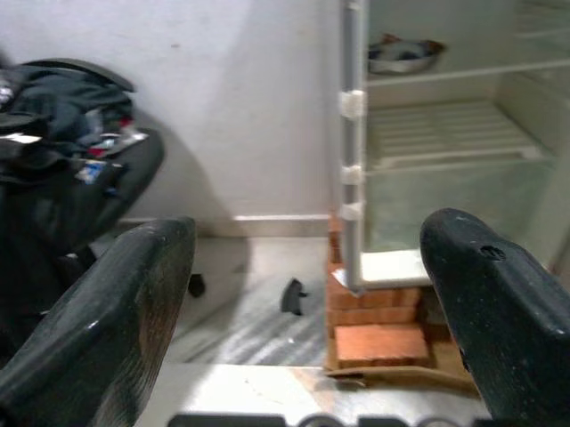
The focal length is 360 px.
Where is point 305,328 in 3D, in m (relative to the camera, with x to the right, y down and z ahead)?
(0.047, 0.311, 1.003)

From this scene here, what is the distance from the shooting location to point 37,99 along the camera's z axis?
0.793 m

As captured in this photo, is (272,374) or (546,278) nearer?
(546,278)

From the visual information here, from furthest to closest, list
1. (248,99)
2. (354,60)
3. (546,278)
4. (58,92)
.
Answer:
(248,99) > (58,92) > (354,60) > (546,278)

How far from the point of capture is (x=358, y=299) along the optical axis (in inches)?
34.07

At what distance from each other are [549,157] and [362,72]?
1.471 ft

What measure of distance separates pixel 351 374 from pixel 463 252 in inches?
33.82

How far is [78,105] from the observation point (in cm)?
83.8

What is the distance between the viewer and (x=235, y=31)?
2.997ft

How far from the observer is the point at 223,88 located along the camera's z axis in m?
1.002

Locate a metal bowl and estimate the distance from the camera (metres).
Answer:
(403, 55), 0.638 metres

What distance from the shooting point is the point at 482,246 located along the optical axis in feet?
0.246

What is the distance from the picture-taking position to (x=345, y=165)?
62.3cm

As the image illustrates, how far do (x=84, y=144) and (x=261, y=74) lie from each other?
1.546ft

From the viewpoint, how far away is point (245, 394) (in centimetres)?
87.6

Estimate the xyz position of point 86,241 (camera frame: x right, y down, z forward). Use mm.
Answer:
(-399, 51, 722)

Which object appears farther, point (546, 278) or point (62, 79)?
point (62, 79)

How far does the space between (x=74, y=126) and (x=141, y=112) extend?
273 mm
